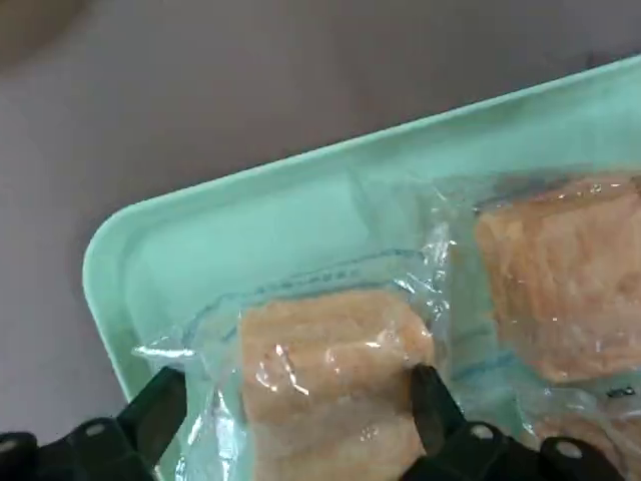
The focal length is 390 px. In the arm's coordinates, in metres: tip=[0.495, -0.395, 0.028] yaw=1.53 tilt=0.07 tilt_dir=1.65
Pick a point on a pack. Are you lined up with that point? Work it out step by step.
Pack: at (331, 346)
Where the gripper would land: (301, 372)
Gap right in the image: about 0.011 m
Gap up in the image: about 0.017 m
Image right, in the arm's axes = (cos(yaw), sin(yaw)) = (cos(1.53), sin(1.53)) = (0.041, 0.999)
Image up, in the arm's axes = (-sin(yaw), cos(yaw)) = (-0.999, 0.041)
Move = gap right * image right + gap up * image up = 0.011 * (0.041, 0.999) + 0.017 * (-0.999, 0.041) = (-0.017, 0.012) m
Target = tip + move = (0.495, -0.395) + (-0.017, 0.012) = (0.478, -0.383) m
Distance to move = sqrt((-0.017)^2 + 0.012^2) = 0.021 m
Lined up (within 0.02 m)? 0.021 >= 0.02, so no
